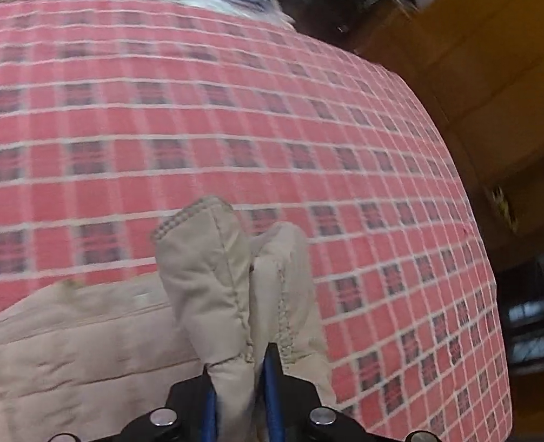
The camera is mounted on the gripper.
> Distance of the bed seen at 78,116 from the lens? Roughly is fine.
30cm
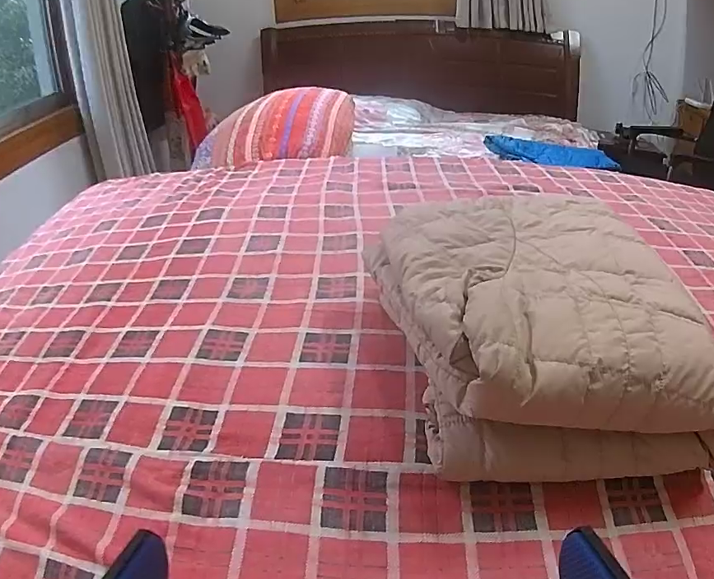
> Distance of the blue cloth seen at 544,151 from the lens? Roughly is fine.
175cm
